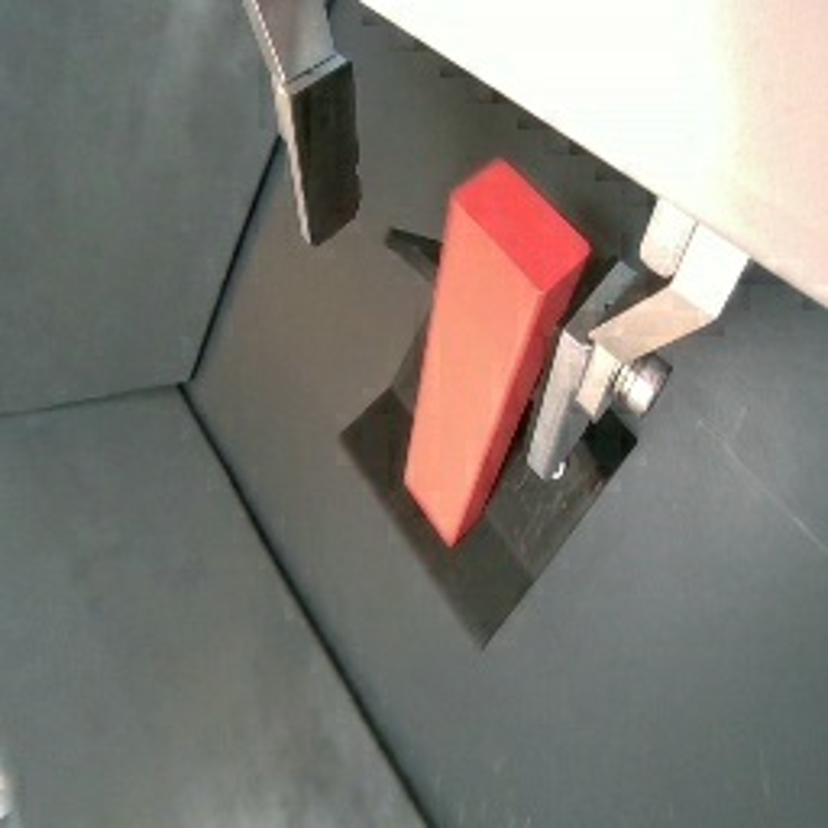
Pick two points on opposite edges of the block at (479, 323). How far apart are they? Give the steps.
Physical size: about 14.7 cm
Edges: (411, 491), (533, 192)
Size in the image = sqrt((533 - 411)^2 + (491 - 192)^2) = 323 px
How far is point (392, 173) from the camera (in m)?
0.305
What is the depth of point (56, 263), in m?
0.379
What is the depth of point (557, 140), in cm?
25.2
